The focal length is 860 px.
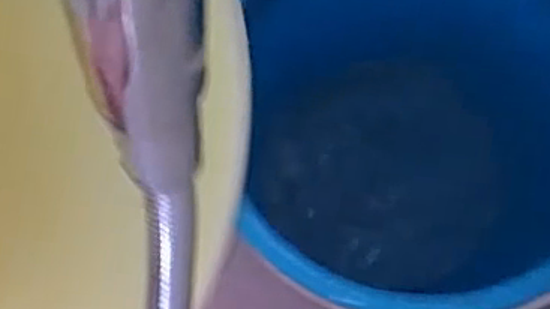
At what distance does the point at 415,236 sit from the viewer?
0.931 metres

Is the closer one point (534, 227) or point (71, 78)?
point (71, 78)

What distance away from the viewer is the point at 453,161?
3.047ft

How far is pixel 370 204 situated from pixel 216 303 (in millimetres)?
209

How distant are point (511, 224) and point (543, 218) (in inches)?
1.25

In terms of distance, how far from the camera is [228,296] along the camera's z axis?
97.4cm

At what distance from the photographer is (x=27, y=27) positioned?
469 millimetres

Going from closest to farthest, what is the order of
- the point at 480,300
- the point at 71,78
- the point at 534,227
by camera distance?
the point at 71,78 < the point at 480,300 < the point at 534,227

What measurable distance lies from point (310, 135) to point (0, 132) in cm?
49.8

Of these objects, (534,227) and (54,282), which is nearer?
(54,282)

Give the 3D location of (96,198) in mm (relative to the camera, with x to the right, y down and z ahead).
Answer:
(-106, 26, 501)

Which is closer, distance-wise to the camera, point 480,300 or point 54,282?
point 54,282

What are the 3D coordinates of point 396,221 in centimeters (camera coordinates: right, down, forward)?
(13.1, 7.2, 93.5)

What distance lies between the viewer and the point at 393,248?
0.933 meters

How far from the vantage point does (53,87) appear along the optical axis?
0.484 meters

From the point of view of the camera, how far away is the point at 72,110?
0.489m

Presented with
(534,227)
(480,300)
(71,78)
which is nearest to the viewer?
(71,78)

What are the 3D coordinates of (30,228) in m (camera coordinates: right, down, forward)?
(-0.144, 0.044, 0.496)

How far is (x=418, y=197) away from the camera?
0.933 meters

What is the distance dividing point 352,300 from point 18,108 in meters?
0.291

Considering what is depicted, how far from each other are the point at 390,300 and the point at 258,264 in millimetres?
347

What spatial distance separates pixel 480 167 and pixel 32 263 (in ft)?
1.843

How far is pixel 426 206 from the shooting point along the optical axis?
932mm
